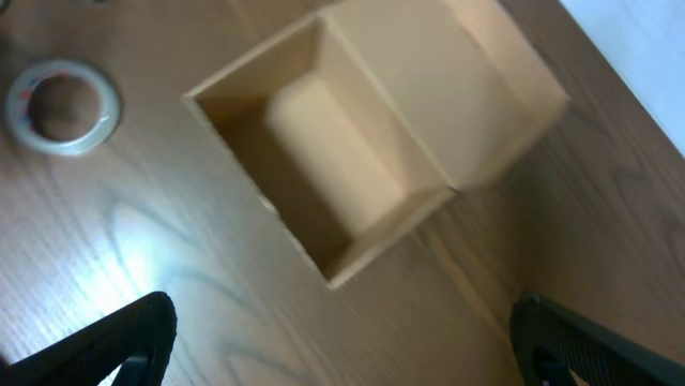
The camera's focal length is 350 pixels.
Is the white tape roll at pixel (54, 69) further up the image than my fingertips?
Yes.

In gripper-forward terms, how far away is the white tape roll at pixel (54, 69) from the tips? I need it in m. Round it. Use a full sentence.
Measured along the approach axis, the fingertips are short of the white tape roll at pixel (54, 69) by 0.31 m.

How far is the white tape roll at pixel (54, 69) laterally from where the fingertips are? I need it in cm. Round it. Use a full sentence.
The horizontal offset in the image from the tool tip to the white tape roll at pixel (54, 69) is 30 cm to the left.

